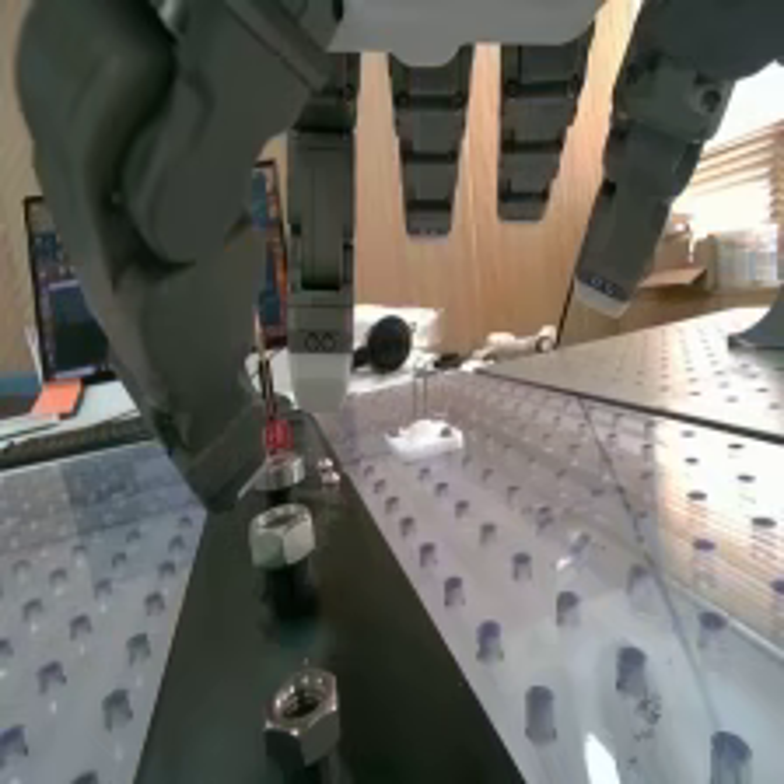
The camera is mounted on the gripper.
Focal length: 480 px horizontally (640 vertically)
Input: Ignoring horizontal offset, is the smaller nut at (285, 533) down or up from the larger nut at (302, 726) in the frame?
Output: Up
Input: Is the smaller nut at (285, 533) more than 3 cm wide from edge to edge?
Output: No
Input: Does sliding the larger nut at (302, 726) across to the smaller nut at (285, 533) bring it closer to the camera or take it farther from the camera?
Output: Farther
